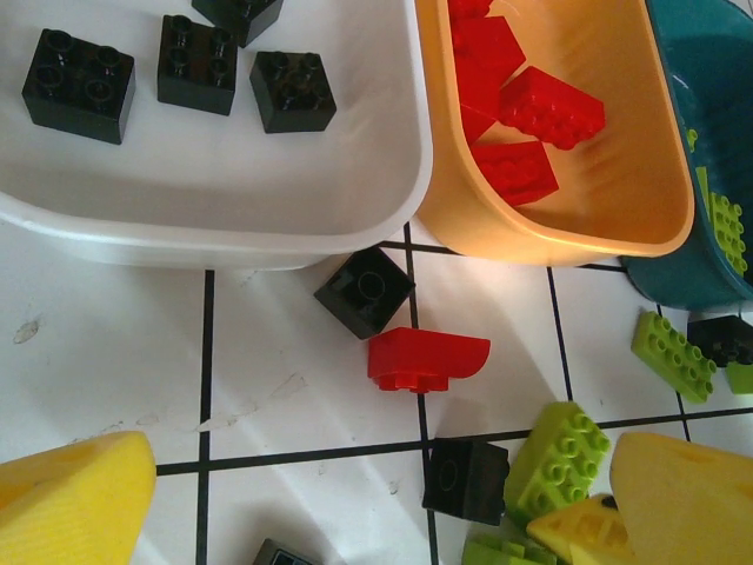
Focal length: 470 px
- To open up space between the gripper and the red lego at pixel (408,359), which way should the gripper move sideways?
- Left
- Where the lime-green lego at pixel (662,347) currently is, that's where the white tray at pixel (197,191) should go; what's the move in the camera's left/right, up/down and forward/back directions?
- Right 10.4 inches, then down 3.2 inches, then forward 3.6 inches
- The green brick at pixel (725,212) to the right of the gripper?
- Yes
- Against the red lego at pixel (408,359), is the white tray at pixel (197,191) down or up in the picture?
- Up
